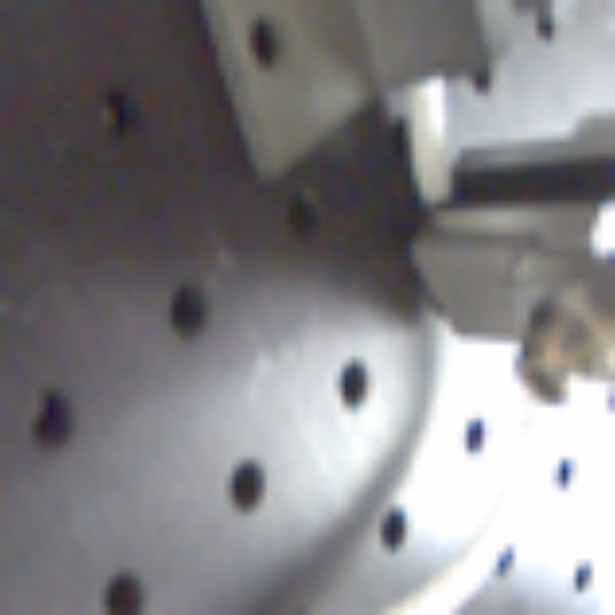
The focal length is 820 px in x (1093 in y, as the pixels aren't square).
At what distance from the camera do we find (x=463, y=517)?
6.43 inches

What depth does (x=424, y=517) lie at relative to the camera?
6.15 inches

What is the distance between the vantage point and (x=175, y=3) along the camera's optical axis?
0.385 feet

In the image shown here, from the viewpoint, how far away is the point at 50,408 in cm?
11.9

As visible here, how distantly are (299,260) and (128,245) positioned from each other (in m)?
0.031

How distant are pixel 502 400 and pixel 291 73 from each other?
0.240 feet

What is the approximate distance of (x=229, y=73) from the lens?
0.401ft

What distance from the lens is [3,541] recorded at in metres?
0.107

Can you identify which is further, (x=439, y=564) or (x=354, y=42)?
(x=439, y=564)

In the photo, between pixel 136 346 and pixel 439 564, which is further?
pixel 439 564

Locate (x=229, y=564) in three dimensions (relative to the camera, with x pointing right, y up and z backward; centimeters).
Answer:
(-1.2, -3.1, -13.0)

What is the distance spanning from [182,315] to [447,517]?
2.53 inches

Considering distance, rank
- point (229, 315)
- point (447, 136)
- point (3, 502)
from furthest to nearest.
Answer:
point (447, 136)
point (229, 315)
point (3, 502)

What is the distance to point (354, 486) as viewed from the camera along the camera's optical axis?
0.145 meters

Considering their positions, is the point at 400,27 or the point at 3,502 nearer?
the point at 3,502

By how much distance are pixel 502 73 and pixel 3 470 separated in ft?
0.369

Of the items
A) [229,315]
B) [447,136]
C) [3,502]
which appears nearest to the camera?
[3,502]

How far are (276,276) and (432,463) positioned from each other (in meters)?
0.046

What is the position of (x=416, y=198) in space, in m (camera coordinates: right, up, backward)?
(0.020, 0.015, -0.150)

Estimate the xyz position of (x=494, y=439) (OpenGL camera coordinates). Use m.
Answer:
(0.039, -0.021, -0.168)

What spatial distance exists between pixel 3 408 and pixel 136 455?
0.070 ft

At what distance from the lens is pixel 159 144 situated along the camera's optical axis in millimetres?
118

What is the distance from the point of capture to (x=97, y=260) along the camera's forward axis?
0.370 feet
